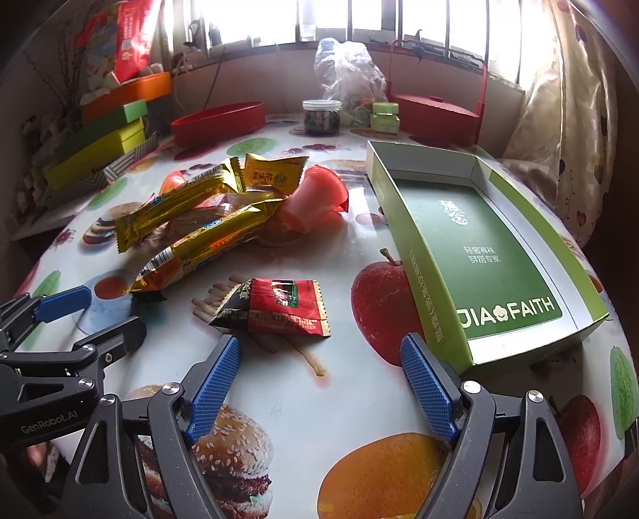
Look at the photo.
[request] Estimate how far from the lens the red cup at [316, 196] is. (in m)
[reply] The camera is 0.173 meters from the red cup at [316, 196].
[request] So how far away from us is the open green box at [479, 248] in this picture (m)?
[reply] About 0.168 meters from the camera.
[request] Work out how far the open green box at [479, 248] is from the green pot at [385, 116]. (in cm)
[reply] Close to 33.0 centimeters.
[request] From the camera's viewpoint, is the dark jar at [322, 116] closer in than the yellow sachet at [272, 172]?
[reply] Nope
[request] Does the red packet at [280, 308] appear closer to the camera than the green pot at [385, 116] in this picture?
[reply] Yep
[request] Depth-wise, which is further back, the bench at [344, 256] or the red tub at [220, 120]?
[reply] The red tub is the farther one.
